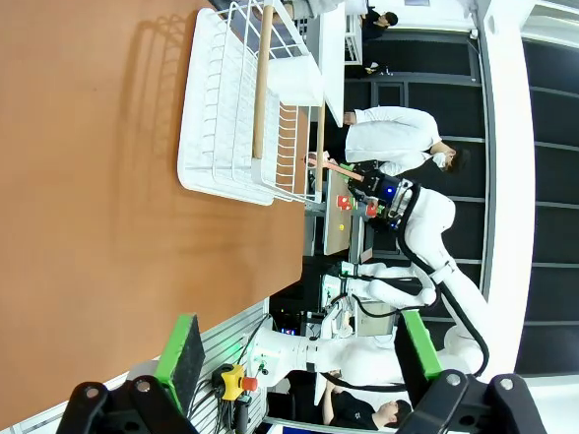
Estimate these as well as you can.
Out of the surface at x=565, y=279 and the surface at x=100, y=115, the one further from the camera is the surface at x=565, y=279.
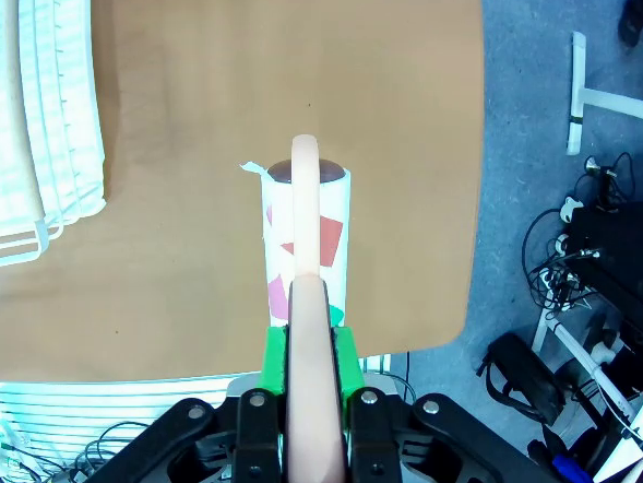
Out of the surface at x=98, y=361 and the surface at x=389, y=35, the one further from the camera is the surface at x=98, y=361.
